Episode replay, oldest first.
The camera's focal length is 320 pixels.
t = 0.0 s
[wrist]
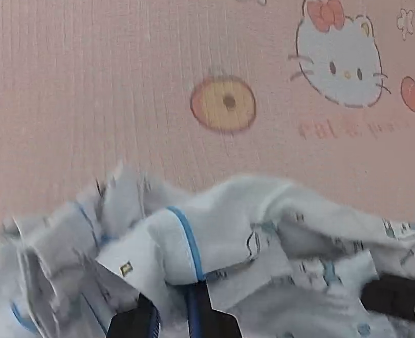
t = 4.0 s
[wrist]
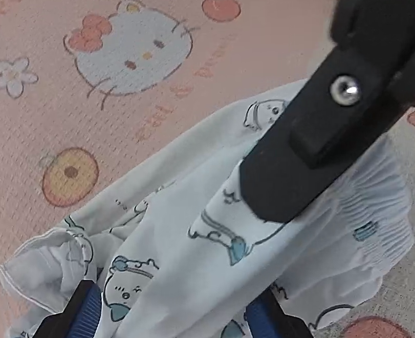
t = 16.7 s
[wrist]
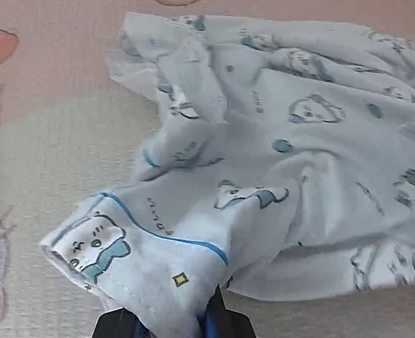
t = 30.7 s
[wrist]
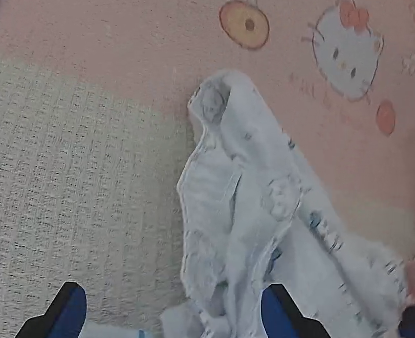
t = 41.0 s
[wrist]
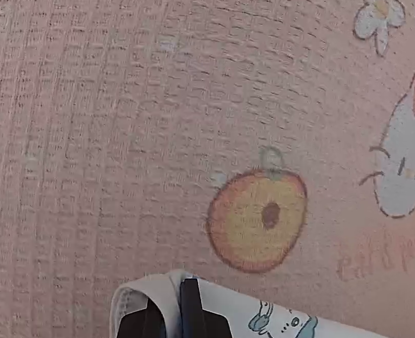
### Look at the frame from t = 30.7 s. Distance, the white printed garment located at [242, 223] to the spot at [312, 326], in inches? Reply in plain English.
Around 4.2 in.

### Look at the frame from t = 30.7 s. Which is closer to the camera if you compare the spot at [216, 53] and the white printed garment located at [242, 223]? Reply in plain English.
The nearer one is the white printed garment located at [242, 223].

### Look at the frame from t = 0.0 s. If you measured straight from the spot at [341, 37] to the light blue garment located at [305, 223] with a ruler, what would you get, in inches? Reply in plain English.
roughly 12.9 in

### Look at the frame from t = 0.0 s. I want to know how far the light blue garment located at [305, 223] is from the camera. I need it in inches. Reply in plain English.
The light blue garment located at [305, 223] sits about 4.9 in away.

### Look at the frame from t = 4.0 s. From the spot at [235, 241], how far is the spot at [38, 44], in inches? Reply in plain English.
They're about 14.4 in apart.

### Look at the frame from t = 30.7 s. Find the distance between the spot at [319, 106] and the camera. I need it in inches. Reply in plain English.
It's roughly 15.4 in from the lens.

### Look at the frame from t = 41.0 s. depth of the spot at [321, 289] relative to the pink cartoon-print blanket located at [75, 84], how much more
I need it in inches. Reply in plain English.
3.1 in farther.

